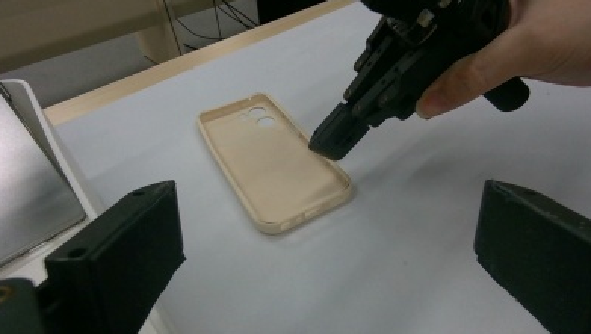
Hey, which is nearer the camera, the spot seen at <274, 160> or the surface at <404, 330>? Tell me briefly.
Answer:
The surface at <404, 330> is closer.
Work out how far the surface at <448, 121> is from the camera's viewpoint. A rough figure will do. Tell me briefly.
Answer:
About 32 centimeters.
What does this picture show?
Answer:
It shows a beige phone case on a pale table, with a hand-held black device reaching towards it and dark gripper jaws at the sides of the view.
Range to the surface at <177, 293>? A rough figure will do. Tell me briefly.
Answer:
About 20 centimeters from the camera.
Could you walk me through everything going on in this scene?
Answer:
A beige phone case lies open side up on a pale table with a light wooden edge, and a hand at the upper right holds a black mechanical device whose tip is beside it. Two dark gripper jaws come in from the left and right edges, and part of a white object with a grey panel sits at the far left. Some dark cables hang in the background beyond the table.
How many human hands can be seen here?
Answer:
There is one human hand in view.
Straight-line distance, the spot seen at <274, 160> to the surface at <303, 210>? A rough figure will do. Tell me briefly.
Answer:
Estimated: 7 centimeters.
